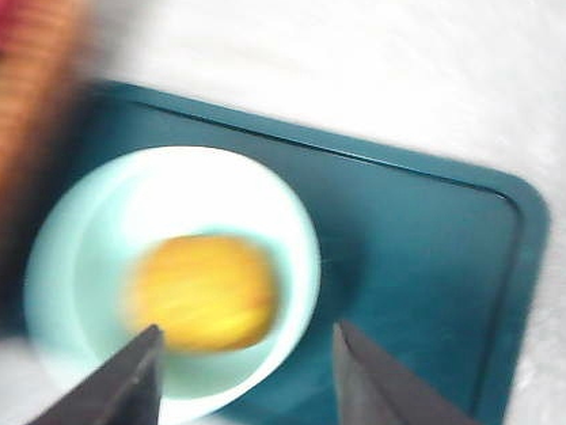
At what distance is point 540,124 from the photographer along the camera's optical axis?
32.1 centimetres

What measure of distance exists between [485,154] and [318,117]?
8.9cm

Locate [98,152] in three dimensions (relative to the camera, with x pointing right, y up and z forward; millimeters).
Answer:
(-109, 35, 353)

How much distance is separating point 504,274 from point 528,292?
13 mm

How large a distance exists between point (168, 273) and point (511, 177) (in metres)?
0.17

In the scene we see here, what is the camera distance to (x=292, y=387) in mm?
296

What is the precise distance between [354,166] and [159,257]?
11.4 centimetres

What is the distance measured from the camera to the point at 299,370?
0.980ft

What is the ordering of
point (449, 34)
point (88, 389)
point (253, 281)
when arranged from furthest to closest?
point (449, 34) → point (253, 281) → point (88, 389)

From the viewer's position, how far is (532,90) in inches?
12.89

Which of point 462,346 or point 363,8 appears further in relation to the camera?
point 363,8

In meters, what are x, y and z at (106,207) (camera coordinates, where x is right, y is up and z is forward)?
(-0.084, 0.003, 0.288)

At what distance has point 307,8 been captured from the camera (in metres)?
0.36

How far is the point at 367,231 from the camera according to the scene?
1.030 ft

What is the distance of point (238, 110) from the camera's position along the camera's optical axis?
1.134 ft

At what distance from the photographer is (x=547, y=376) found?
0.28m

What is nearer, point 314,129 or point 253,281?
point 253,281

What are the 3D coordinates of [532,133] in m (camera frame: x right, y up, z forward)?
(0.127, 0.040, 0.320)

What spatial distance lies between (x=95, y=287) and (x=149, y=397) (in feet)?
0.64

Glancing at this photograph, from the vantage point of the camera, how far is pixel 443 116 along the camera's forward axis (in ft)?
1.08

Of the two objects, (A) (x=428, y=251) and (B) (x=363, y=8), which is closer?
(A) (x=428, y=251)

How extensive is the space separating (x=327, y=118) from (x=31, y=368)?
210mm

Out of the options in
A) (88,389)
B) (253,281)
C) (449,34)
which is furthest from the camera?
(449,34)
